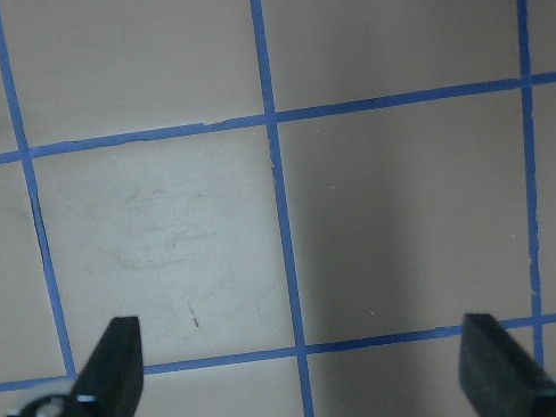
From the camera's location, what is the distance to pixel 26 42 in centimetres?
47.9

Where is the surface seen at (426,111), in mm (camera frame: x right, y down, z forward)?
(139, -91, 499)

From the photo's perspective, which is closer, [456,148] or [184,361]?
[456,148]

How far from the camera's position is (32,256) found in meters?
0.521

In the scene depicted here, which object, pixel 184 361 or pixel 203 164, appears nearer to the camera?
pixel 203 164

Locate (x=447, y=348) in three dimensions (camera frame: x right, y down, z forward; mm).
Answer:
(171, 142, 549)

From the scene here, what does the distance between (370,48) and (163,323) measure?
334 millimetres

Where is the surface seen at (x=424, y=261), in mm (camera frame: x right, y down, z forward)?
(144, 52, 530)

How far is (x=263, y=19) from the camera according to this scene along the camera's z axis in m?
0.479

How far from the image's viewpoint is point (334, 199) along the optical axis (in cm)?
51.5

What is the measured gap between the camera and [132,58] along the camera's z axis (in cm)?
48.4

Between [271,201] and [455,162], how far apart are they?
0.584ft

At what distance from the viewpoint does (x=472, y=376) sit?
138mm

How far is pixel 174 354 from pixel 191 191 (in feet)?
0.560

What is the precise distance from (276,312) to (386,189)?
16.4 cm

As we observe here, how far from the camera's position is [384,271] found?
53.1 centimetres

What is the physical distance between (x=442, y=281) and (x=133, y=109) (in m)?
0.343

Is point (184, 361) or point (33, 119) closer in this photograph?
point (33, 119)

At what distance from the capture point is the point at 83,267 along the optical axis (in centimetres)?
52.4

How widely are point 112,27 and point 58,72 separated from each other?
6.5 centimetres

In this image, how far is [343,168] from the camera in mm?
509
